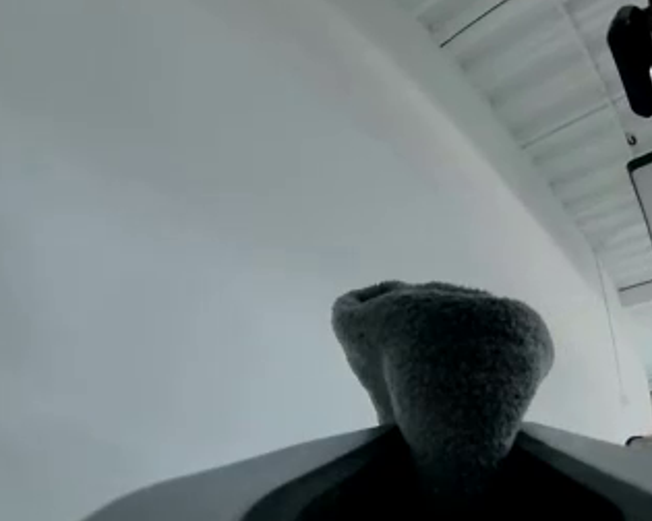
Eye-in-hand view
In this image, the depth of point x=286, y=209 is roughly 497 millimetres.
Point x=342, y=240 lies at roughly 537 millimetres from the camera.
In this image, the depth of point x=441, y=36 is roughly 1109 millimetres.
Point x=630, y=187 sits 1257 millimetres from the camera.
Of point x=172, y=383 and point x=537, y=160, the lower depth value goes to point x=172, y=383.
